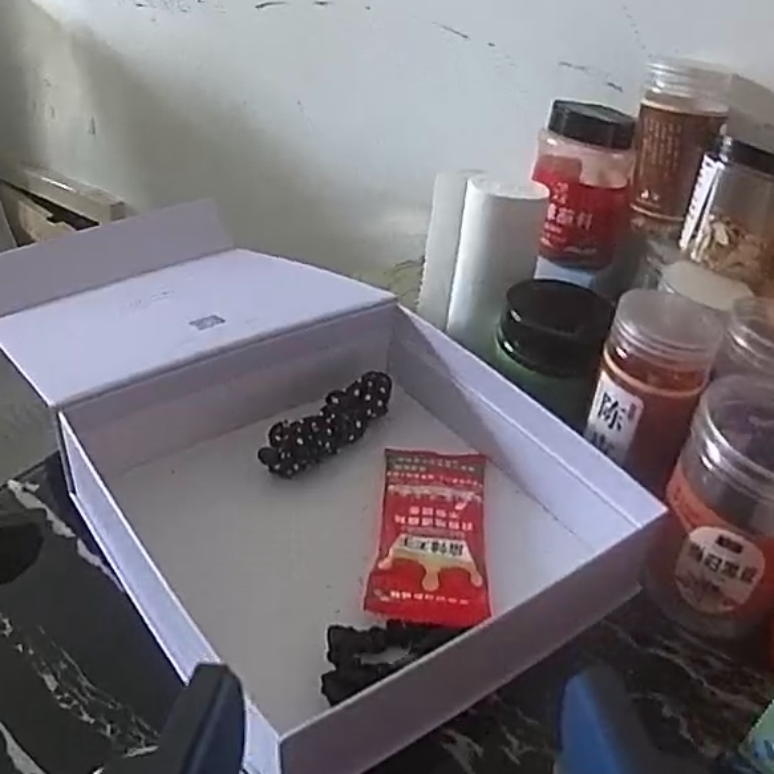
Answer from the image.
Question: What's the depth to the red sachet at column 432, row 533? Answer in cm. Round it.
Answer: 42 centimeters

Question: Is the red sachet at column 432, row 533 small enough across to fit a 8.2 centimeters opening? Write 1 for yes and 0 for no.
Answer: 1

